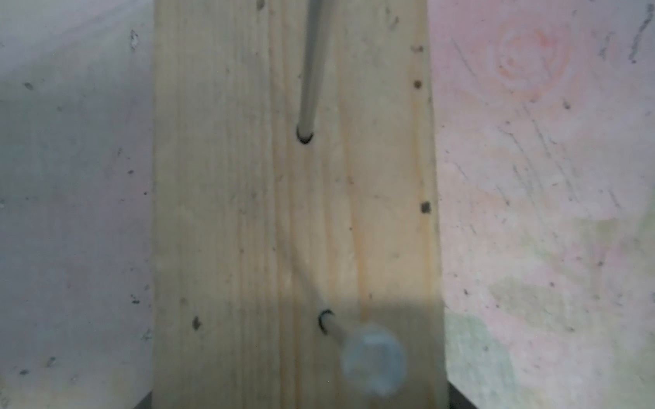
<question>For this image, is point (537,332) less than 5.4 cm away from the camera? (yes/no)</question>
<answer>No</answer>
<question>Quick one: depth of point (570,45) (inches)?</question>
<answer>Approx. 5.3 in</answer>
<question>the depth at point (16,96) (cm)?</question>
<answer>Approx. 9.9 cm</answer>
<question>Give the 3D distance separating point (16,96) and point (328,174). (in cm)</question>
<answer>Approx. 13.6 cm</answer>
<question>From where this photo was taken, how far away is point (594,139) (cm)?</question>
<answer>Approx. 13.0 cm</answer>
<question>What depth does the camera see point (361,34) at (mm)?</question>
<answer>Approx. 82 mm</answer>
